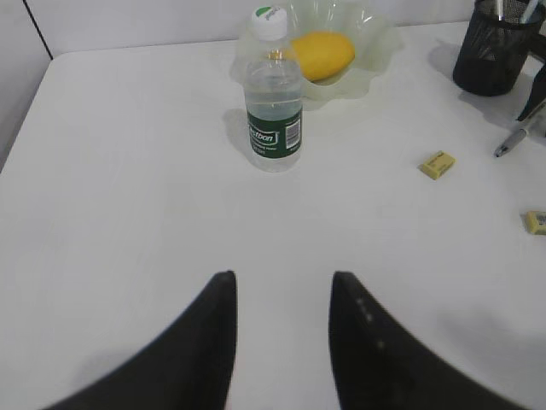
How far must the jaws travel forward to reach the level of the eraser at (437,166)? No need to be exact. 33cm
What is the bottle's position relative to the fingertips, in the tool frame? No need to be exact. 1cm left; 2cm up; 30cm forward
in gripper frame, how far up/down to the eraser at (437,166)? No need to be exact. 7cm down
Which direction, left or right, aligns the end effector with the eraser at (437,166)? right
